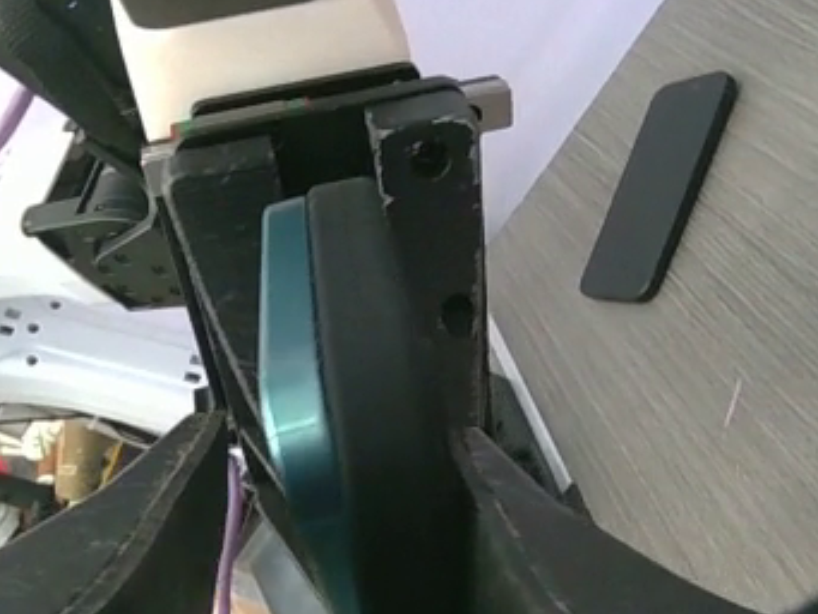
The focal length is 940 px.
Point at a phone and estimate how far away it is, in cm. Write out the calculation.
Position in the image: (670, 152)
Opposite edges: (613, 301), (702, 76)
Apparent size = √((702 − 613)² + (301 − 76)²) = 242 px
Real size ≈ 14.7 cm
Distance from the camera = focal length × real size ÷ apparent size = 940 × 14.7 ÷ 242 = 57.1 cm
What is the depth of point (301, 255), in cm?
12.7
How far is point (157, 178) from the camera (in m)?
0.196
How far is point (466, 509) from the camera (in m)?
0.107
